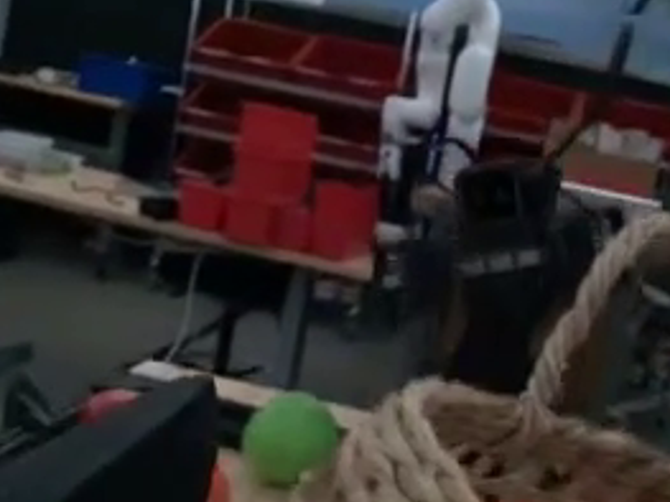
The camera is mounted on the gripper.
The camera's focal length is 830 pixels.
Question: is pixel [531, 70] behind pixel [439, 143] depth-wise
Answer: yes

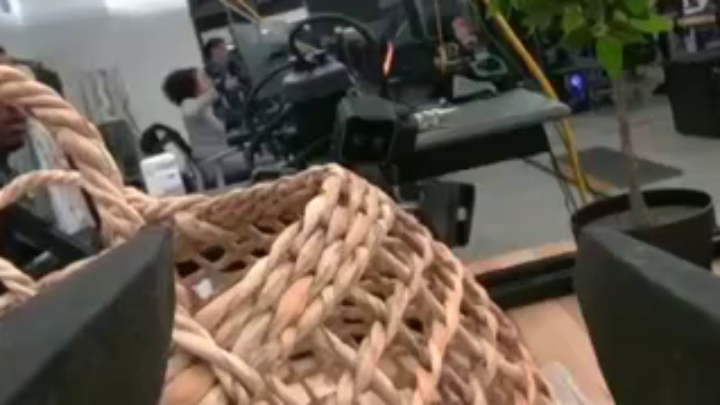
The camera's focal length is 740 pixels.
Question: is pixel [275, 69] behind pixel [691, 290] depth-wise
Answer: yes

